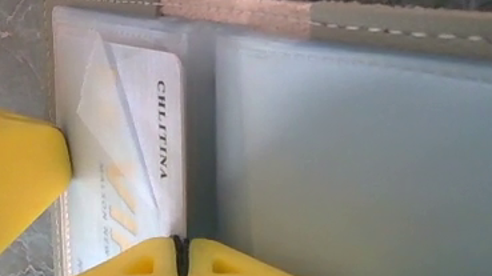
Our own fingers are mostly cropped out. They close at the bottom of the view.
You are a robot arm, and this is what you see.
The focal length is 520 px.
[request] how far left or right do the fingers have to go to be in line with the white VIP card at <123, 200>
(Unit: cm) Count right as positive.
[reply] -1.3
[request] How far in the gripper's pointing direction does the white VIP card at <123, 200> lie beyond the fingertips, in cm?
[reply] 1.6
